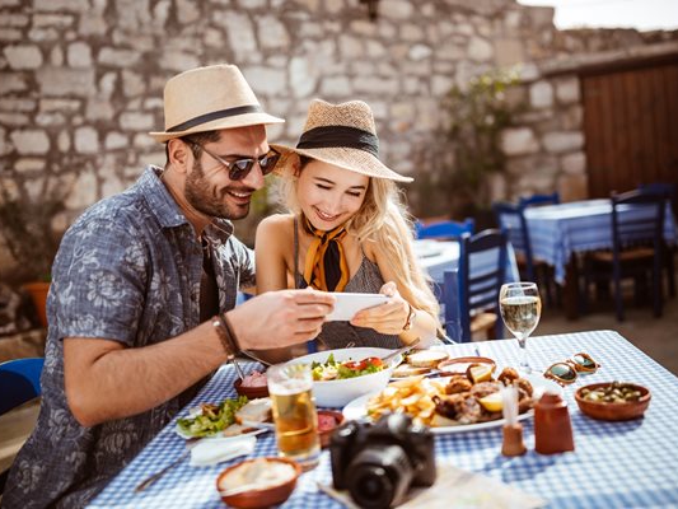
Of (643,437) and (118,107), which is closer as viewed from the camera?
(643,437)

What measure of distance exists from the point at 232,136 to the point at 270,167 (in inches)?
9.2

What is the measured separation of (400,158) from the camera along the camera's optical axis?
864 cm

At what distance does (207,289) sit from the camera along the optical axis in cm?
227

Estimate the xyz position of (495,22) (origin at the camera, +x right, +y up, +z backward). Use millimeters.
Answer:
(2201, 3267, -9196)

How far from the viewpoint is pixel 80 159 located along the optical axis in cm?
620

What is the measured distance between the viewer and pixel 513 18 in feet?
30.2

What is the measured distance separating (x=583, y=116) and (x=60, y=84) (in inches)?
249

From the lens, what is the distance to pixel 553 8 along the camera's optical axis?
9.17 m

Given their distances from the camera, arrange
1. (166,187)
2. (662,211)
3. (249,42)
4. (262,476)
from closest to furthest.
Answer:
1. (262,476)
2. (166,187)
3. (662,211)
4. (249,42)

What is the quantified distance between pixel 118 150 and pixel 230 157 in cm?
472

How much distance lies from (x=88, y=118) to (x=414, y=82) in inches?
170

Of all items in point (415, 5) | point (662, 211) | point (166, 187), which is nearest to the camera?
point (166, 187)

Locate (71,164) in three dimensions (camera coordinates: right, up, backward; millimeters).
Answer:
(-2501, 840, -6146)

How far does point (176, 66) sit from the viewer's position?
6769 millimetres

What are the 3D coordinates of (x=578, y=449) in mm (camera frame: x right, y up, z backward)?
(451, -368, -1231)

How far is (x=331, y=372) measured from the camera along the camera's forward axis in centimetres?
168

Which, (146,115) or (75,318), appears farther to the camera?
(146,115)

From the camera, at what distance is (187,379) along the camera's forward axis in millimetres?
1612

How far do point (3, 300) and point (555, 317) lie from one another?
16.9 ft

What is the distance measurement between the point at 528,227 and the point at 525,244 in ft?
0.87

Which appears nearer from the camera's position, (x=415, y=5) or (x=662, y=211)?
(x=662, y=211)

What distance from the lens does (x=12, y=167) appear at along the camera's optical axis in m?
5.81
